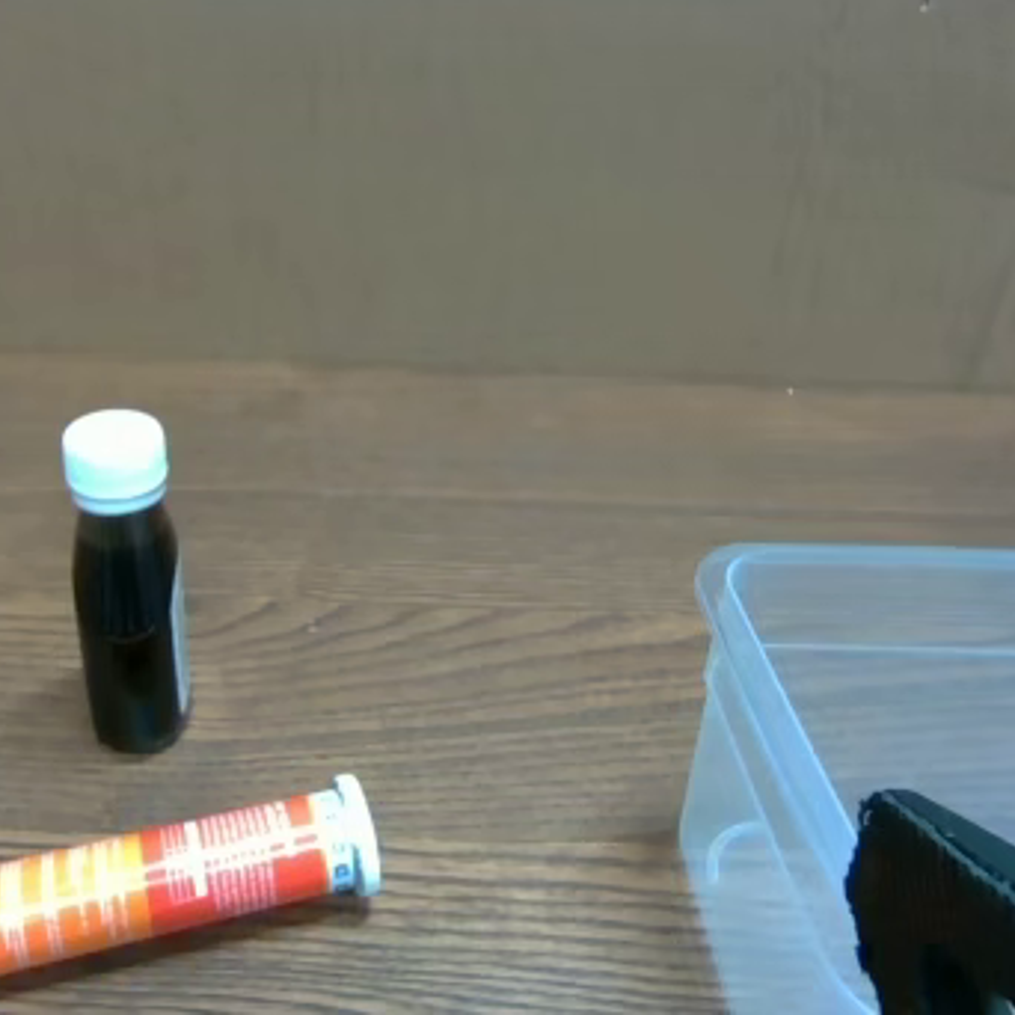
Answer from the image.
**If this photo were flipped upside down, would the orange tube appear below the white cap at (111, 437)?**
no

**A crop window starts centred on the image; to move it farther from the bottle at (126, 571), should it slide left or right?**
right

